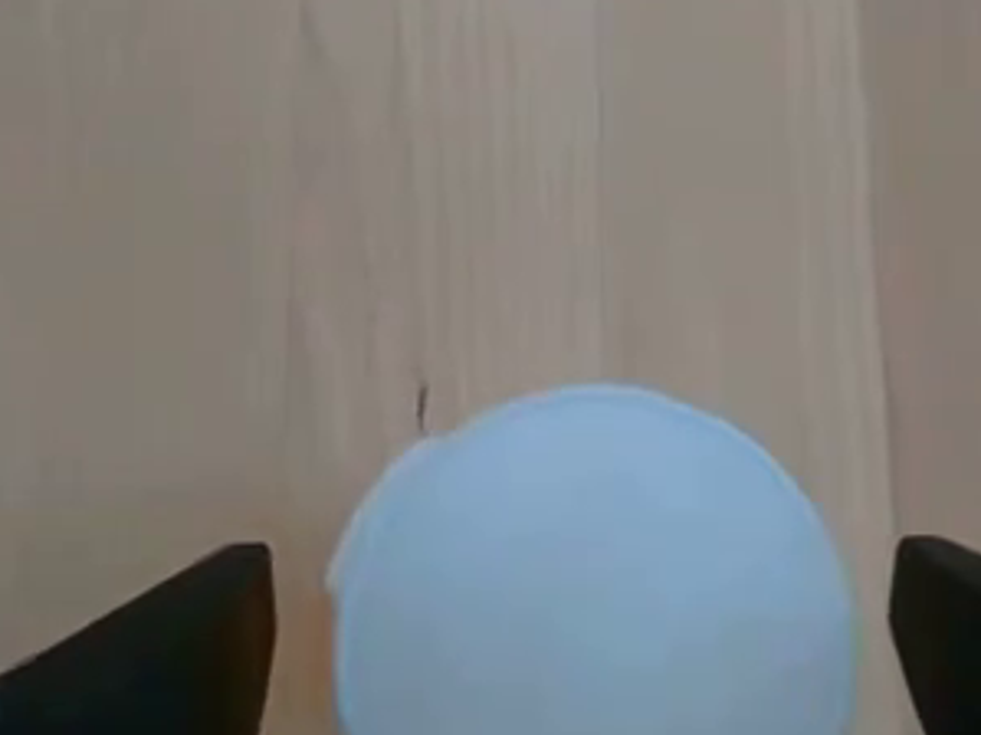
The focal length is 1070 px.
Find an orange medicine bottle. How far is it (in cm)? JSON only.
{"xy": [592, 661], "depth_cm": 8.8}
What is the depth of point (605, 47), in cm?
17.4
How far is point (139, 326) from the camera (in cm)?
15.2
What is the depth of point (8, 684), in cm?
7.4
